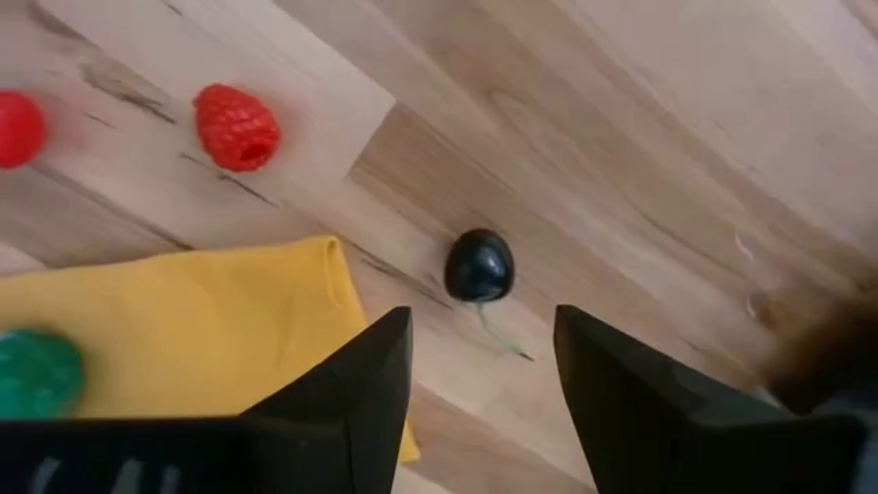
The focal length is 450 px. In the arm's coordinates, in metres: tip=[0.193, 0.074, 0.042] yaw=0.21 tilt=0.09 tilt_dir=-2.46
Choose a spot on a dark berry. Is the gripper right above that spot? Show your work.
Dark berry: at (480, 265)
Going straight down, the gripper lands at: (488, 255)
Offset right in the picture ≈ -0.003 m
Offset up in the picture ≈ -0.003 m
Picture right, in the arm's axes = (cos(yaw), sin(yaw)) = (cos(0.21), sin(0.21)) = (0.978, 0.208)
Picture up, in the arm's axes = (-sin(yaw), cos(yaw)) = (-0.208, 0.978)
Move = offset right × picture right + offset up × picture up = -0.003 × (0.978, 0.208) + (-0.003) × (-0.208, 0.978) = (-0.002, -0.004) m
Target = tip + move = (0.193, 0.074) + (-0.002, -0.004) = (0.191, 0.070) m
Distance to move = √((-0.002)² + (-0.004)²) = 0.004 m
Lined up (within 0.02 m)? 0.004 < 0.02, so yes
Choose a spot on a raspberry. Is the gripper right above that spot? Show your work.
Raspberry: at (236, 125)
Going straight down, the gripper lands at: (488, 255)
Offset right in the picture ≈ -0.075 m
Offset up in the picture ≈ 0.043 m
Picture right, in the arm's axes = (cos(yaw), sin(yaw)) = (cos(0.21), sin(0.21)) = (0.978, 0.208)
Picture up, in the arm's axes = (-sin(yaw), cos(yaw)) = (-0.208, 0.978)
Move = offset right × picture right + offset up × picture up = -0.075 × (0.978, 0.208) + 0.043 × (-0.208, 0.978) = (-0.082, 0.026) m
Target = tip + move = (0.193, 0.074) + (-0.082, 0.026) = (0.111, 0.100) m
Distance to move = √((-0.082)² + 0.026²) = 0.086 m
Lined up (within 0.02 m)? 0.086 ≥ 0.02, so no
